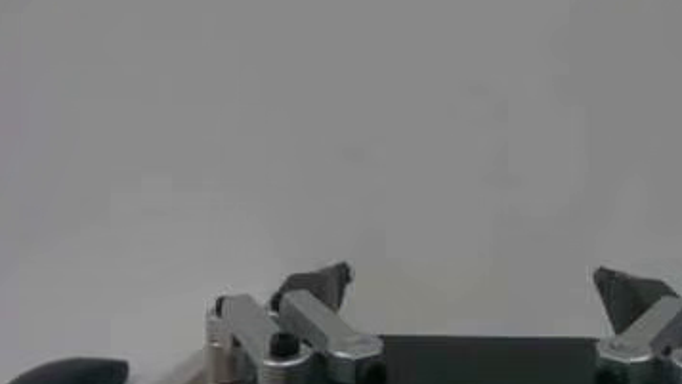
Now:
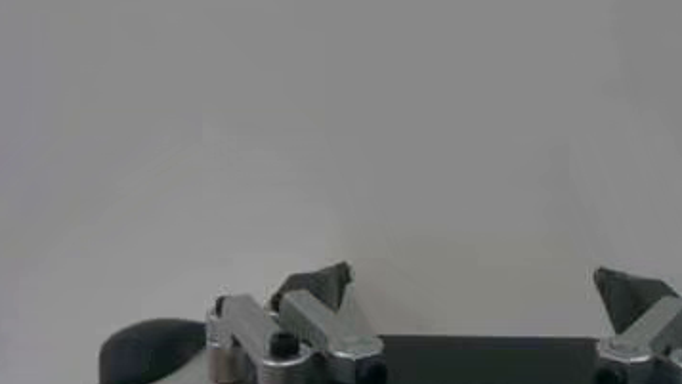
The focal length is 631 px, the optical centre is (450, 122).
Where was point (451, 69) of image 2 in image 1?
[393, 86]
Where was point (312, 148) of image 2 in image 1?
[246, 167]
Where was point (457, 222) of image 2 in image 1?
[399, 245]
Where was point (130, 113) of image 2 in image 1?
[49, 131]
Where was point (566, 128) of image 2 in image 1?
[511, 148]
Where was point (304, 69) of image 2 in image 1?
[238, 85]
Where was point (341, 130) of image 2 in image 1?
[277, 149]
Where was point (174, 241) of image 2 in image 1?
[97, 268]
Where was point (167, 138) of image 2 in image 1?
[89, 157]
